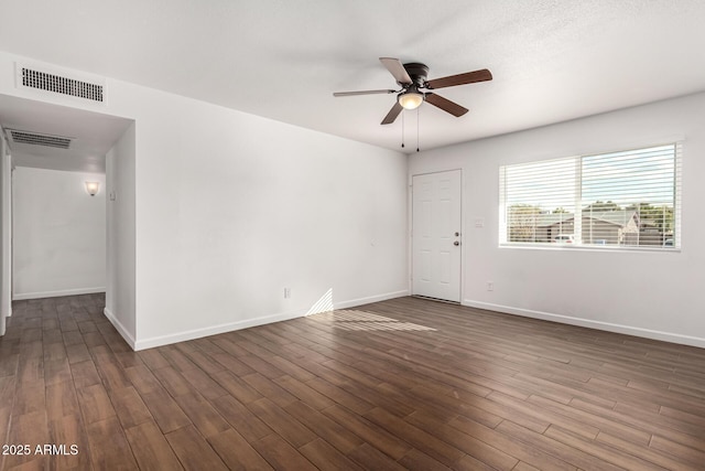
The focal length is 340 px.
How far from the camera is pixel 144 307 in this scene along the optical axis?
3520 mm

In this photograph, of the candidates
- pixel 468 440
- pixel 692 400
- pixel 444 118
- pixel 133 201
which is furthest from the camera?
pixel 444 118

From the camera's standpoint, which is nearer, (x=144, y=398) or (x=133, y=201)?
(x=144, y=398)

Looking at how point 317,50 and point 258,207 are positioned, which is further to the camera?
point 258,207

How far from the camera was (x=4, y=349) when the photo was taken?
3514 millimetres

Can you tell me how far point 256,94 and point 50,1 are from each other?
67.5 inches

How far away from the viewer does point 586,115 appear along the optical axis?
4.22 m

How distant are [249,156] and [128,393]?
277 cm

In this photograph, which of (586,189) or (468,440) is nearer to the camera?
(468,440)

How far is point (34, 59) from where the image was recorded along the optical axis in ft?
9.45

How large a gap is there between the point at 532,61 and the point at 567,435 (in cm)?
279

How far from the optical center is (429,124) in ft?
14.8

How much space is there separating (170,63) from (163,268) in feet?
6.56

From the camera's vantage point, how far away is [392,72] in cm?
259

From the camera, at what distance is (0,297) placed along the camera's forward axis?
3.83 metres

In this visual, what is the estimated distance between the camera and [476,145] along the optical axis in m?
5.38

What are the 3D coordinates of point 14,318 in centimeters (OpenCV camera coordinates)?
(-468, 114, 475)

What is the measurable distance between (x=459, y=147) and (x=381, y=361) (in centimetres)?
383

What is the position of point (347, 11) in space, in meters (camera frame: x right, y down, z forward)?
(-0.03, -1.47, 2.25)

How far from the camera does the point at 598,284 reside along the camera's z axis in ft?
13.9

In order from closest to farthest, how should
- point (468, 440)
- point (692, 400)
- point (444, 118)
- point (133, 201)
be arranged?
1. point (468, 440)
2. point (692, 400)
3. point (133, 201)
4. point (444, 118)

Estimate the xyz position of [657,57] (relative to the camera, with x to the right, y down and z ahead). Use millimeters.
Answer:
(2524, -1470, 2840)

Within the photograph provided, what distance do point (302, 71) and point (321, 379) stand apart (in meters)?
2.68
